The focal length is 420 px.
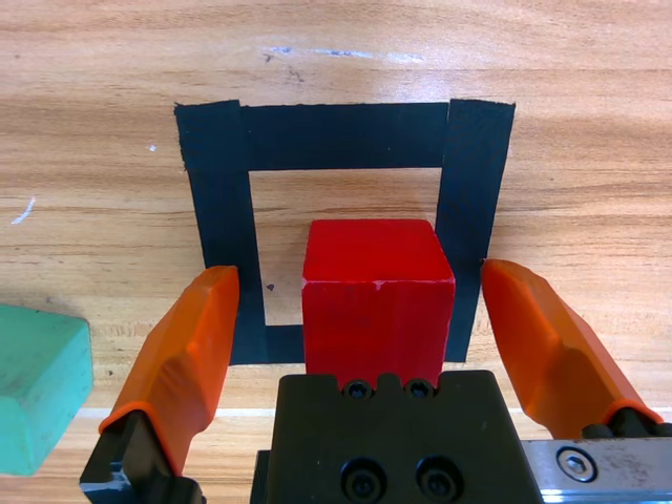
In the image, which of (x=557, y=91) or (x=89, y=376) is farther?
(x=89, y=376)

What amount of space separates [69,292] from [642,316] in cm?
22.2

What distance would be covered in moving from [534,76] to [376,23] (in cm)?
4.9

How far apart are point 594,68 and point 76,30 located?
5.84 inches

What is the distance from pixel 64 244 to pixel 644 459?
17.2 cm

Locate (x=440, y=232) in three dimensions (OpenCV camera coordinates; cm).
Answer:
(3.7, -0.8, 14.4)

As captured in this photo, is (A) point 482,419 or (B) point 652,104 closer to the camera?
(A) point 482,419

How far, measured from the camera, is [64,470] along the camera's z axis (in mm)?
208

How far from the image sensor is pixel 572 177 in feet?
0.44

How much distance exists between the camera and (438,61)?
0.12 metres

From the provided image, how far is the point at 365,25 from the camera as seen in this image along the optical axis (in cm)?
11.4

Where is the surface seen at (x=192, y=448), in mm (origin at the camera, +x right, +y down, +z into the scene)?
(-69, 94, 198)

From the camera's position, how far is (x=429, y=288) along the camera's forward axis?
0.10m

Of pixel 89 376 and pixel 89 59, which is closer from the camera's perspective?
pixel 89 59

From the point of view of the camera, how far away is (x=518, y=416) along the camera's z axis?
0.600 ft

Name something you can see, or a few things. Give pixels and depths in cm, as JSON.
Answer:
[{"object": "teal-green cube", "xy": [37, 384], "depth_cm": 13.5}, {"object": "red cube", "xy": [376, 297], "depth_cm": 10.5}, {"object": "black tape square", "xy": [347, 137], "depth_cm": 12.8}]

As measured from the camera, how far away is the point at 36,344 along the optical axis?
5.74 inches

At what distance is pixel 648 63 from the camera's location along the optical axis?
0.12 meters
